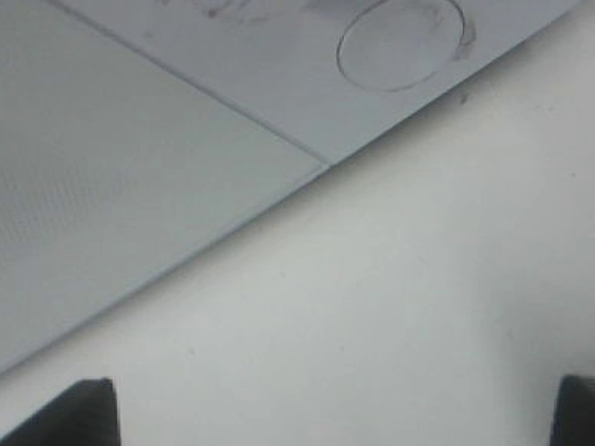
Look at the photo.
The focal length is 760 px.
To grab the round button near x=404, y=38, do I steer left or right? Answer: Right
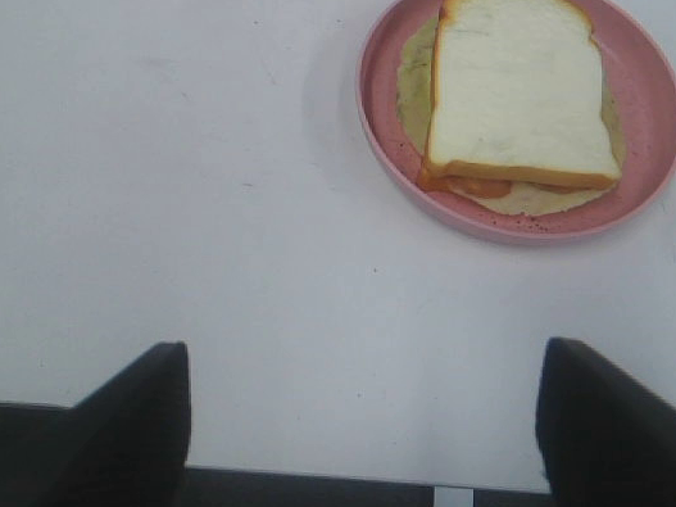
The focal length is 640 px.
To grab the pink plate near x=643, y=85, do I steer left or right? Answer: Right
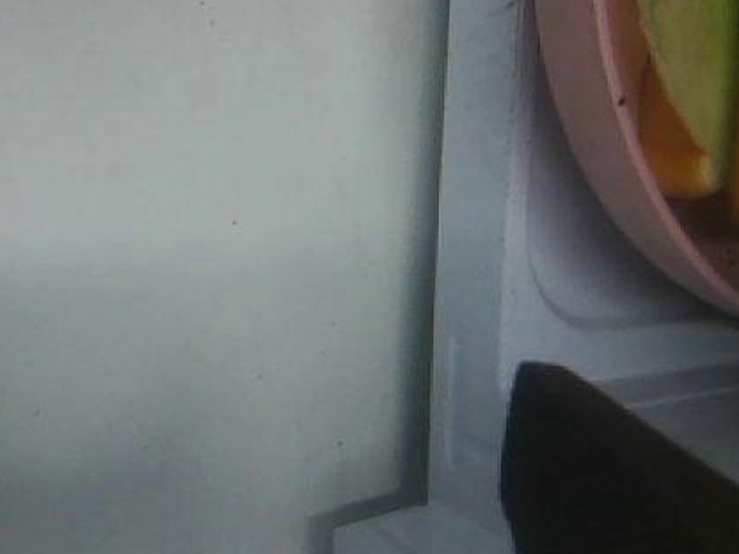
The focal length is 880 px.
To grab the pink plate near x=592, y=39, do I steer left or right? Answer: Right
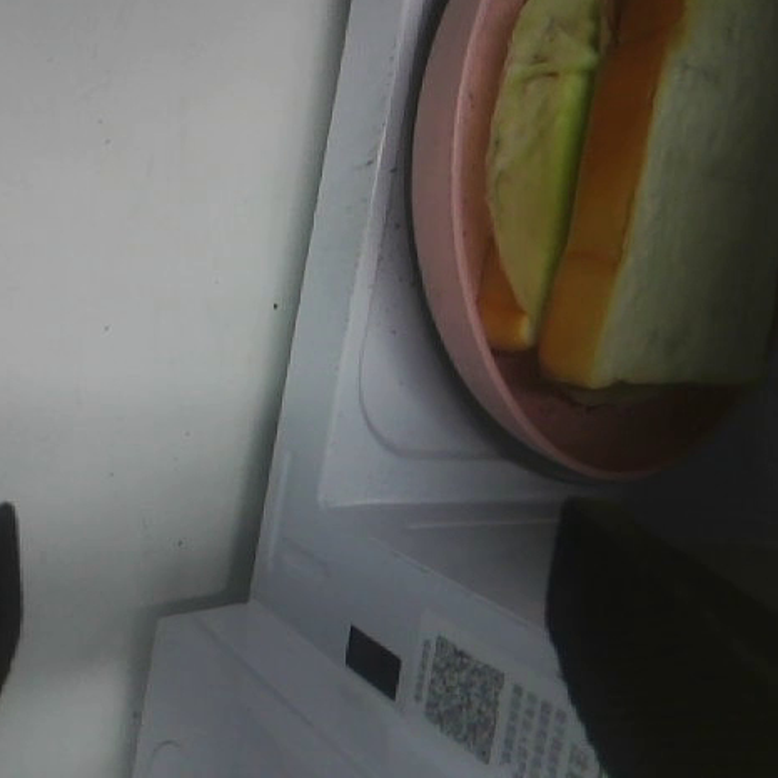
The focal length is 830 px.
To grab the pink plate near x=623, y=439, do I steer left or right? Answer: Right
